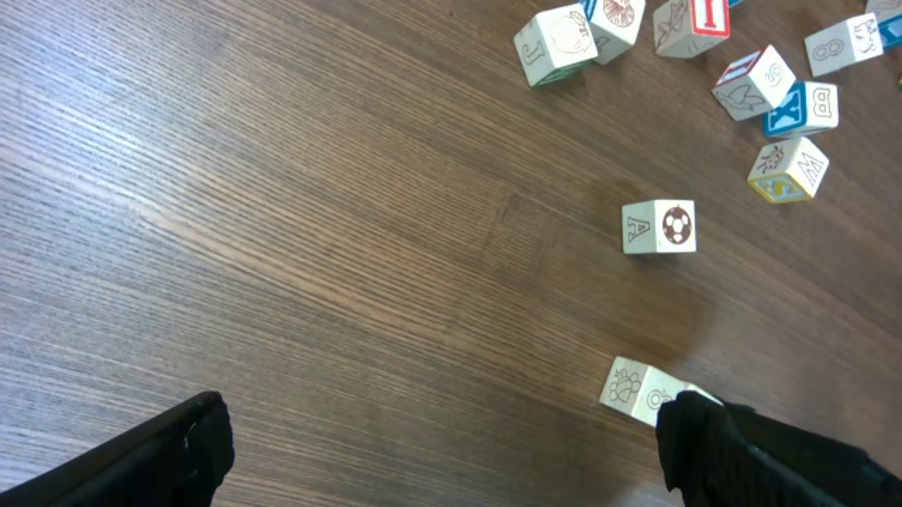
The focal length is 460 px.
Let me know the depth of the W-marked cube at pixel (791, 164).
29.5 cm
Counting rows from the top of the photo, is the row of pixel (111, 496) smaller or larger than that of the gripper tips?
Larger
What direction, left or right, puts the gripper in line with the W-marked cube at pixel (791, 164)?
Right
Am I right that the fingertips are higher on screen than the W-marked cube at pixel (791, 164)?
No
